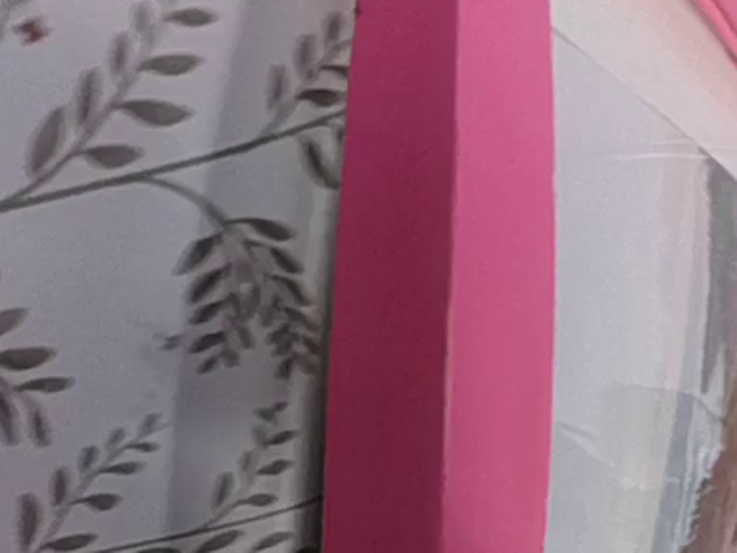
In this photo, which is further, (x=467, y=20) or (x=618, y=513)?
(x=618, y=513)

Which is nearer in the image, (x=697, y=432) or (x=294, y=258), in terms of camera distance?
(x=294, y=258)

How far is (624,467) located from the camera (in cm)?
19.0

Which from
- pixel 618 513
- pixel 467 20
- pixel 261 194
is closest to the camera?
pixel 467 20

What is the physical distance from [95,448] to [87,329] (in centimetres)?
1.7

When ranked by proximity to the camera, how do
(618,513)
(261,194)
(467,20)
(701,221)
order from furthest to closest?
(701,221), (618,513), (261,194), (467,20)

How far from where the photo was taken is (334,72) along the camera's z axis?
0.371 ft

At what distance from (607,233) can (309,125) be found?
0.100 meters

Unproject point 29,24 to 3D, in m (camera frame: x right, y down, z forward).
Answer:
(-0.048, -0.035, 0.079)

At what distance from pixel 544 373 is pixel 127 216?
2.48 inches

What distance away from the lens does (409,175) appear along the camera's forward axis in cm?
8.3

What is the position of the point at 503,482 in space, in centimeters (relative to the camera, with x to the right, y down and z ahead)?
(1.7, 2.6, 7.8)

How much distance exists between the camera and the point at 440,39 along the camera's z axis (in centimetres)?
8.3

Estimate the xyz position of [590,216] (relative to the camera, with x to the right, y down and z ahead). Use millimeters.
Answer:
(58, -16, 166)

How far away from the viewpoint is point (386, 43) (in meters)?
0.089

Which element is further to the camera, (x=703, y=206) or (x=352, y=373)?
(x=703, y=206)

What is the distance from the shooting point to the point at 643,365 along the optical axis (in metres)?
0.193

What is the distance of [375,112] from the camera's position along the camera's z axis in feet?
0.290

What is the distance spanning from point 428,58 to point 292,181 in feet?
0.114

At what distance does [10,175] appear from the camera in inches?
3.13

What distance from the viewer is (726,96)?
0.236 m

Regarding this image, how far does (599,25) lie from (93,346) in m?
0.153

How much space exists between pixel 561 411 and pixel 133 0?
0.136m
